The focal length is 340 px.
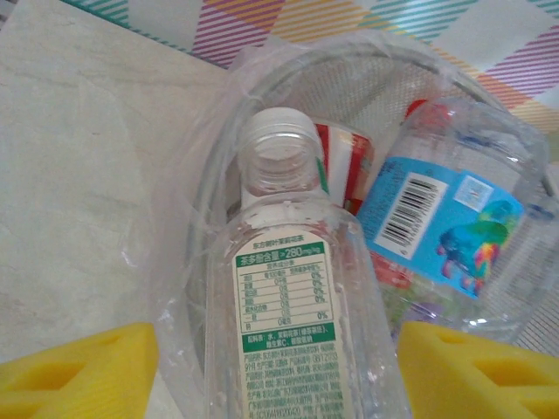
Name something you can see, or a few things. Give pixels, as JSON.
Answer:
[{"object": "green-label bottle", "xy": [279, 262]}]

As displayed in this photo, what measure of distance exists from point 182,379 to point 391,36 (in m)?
0.215

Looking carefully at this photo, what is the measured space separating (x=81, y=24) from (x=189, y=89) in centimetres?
15.3

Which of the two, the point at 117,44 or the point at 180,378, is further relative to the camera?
the point at 117,44

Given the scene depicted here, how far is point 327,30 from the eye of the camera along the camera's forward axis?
0.414m

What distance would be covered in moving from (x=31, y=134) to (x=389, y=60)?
384 millimetres

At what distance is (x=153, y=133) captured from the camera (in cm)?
43.0

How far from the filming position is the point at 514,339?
0.236 m

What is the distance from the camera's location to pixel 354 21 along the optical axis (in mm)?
396

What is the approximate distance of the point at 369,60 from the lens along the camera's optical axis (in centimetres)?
20.4

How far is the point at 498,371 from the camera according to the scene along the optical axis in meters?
0.071

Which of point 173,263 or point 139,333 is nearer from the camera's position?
point 139,333

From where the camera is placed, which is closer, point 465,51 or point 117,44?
point 465,51

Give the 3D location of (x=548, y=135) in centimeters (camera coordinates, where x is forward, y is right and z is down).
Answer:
(52.0, 42.1, -11.5)

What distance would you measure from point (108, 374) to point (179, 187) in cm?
9.6

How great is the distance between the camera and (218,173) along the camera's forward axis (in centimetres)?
15.2

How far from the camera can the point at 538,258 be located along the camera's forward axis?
9.61 inches

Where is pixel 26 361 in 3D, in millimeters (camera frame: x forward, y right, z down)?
(68, -50, 30)
